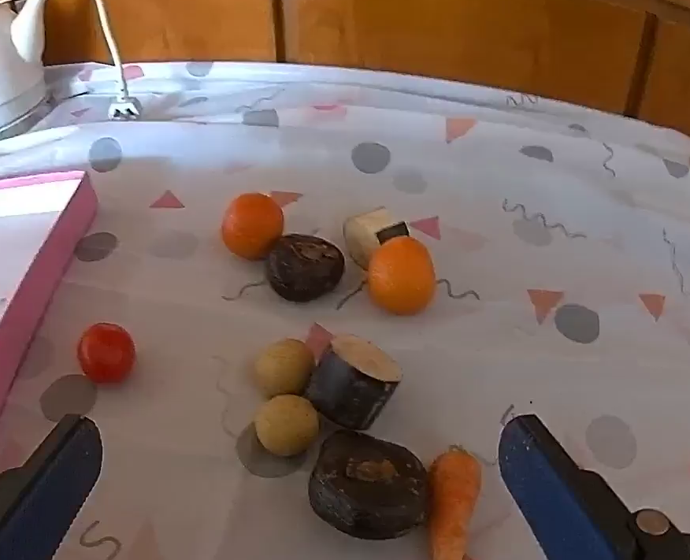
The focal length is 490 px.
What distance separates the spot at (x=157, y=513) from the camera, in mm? About 170 mm.
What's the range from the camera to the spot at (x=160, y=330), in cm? About 24.4 cm.
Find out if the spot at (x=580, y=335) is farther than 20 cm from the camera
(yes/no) Yes.
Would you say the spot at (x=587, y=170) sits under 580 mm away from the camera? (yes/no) Yes.
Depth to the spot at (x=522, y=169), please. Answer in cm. About 36.3 cm.
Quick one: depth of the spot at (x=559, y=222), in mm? About 338 mm.
